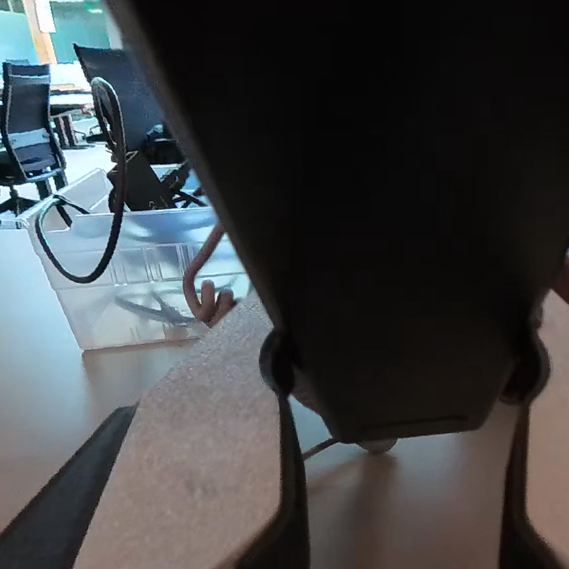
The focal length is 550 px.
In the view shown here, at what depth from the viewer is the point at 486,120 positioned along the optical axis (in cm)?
6.3

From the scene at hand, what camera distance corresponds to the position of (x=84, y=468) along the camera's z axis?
86mm

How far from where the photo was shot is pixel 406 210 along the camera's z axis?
2.93 inches

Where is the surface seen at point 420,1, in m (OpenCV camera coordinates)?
(0.014, -0.027, 0.053)

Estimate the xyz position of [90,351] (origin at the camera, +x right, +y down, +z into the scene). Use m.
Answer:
(-0.134, 0.052, 0.449)

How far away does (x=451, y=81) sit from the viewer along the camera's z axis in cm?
5.9

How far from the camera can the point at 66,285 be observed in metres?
0.42

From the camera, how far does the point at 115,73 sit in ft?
7.49

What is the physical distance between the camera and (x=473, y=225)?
7.6 cm

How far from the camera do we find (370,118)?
6.4cm

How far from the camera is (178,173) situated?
19.27 inches
